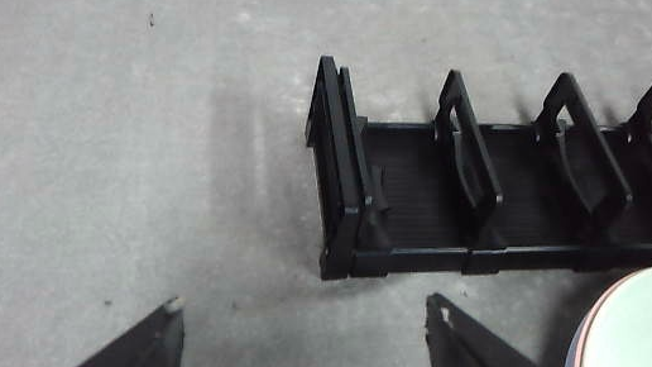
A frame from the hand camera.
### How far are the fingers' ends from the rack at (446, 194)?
Distance is 29.9cm.

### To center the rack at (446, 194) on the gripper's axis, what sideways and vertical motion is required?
Move the gripper 9.8cm right and 8.3cm down.

